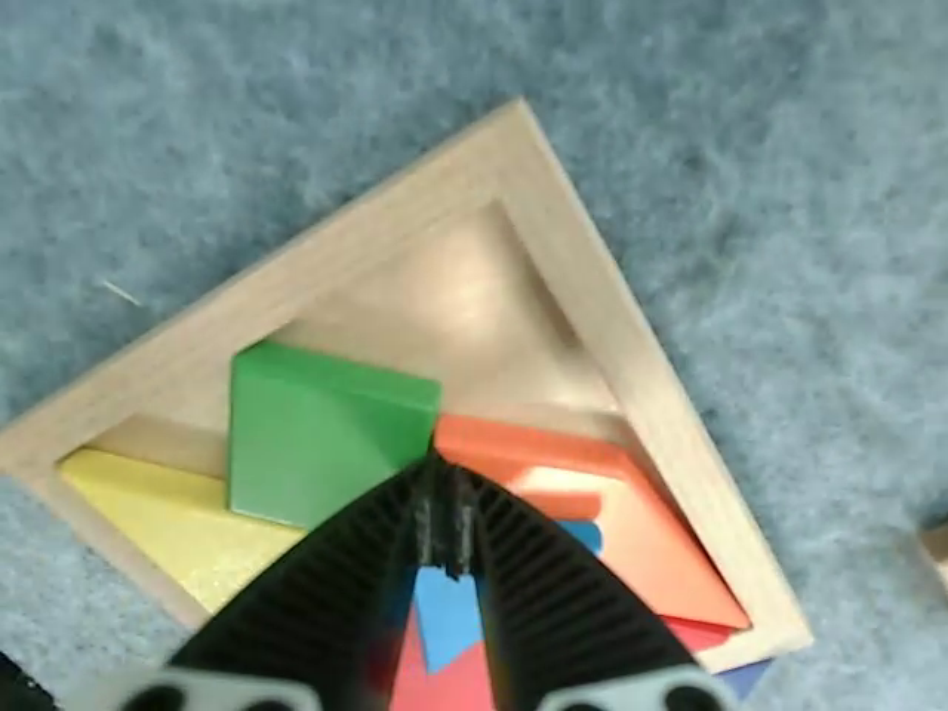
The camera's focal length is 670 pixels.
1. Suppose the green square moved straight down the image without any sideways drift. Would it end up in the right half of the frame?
no
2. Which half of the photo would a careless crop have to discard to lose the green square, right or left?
left
